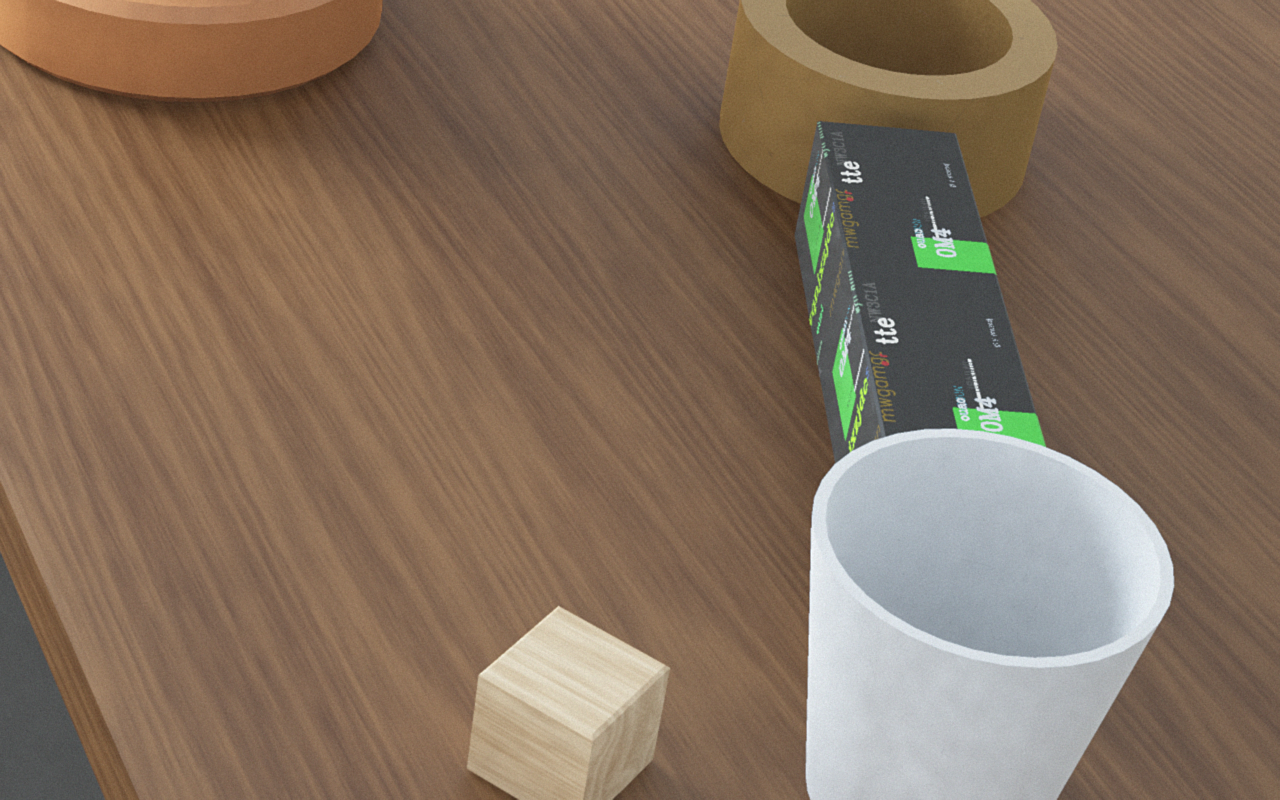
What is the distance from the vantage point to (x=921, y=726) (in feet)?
1.82

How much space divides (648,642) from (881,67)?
31.3cm

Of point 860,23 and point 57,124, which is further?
point 860,23

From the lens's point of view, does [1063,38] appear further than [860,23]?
Yes

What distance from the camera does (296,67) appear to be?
2.726 ft

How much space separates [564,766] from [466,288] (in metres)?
0.22

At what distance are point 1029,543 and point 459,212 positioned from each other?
25.7 centimetres

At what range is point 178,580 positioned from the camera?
0.64 m

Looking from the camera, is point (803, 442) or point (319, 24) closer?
point (803, 442)

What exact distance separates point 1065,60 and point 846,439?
283mm

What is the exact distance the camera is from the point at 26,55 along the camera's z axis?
2.699 ft

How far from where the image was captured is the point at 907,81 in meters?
0.80

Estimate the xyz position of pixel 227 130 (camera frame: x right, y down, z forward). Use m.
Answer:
(-0.133, -0.087, 0.814)

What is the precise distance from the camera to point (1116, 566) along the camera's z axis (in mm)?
587

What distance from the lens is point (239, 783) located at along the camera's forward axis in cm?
58.7

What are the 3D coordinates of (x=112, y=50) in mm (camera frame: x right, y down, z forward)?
(-169, -112, 808)

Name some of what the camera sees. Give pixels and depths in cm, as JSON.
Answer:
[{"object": "block", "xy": [566, 713], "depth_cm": 57.3}]

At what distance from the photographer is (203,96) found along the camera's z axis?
2.690 ft
